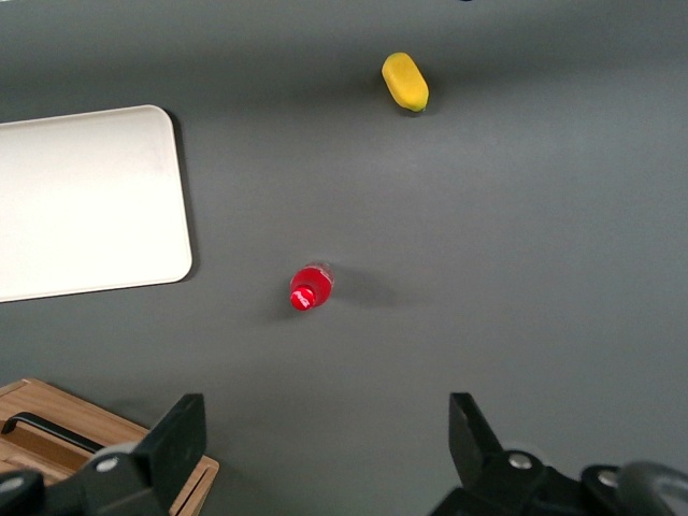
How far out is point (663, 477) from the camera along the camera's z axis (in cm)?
10.2

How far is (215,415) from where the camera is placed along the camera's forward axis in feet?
2.193

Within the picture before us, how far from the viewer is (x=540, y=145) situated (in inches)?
25.05

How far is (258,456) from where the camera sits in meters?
0.673

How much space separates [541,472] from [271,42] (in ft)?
2.209

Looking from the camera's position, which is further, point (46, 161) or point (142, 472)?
point (46, 161)

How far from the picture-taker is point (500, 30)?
62.5cm

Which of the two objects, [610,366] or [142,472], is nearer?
[142,472]

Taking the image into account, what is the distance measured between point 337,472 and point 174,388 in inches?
11.70

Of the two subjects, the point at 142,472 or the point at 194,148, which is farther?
the point at 194,148

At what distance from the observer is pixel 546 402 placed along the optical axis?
0.665 metres

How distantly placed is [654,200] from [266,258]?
614 millimetres

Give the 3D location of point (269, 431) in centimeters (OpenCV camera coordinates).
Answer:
(-12.9, 28.2, 67.0)

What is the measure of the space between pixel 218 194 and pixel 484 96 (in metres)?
0.436

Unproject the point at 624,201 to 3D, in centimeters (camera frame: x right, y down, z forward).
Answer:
(43.0, -8.9, 64.2)

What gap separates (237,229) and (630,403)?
2.269 feet

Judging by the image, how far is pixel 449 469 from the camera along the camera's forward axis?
0.674 metres

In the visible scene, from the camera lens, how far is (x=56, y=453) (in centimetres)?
54.1

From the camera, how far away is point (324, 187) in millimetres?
642

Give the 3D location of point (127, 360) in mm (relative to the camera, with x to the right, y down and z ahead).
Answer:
(-357, 165, 662)

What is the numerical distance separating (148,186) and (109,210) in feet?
0.242
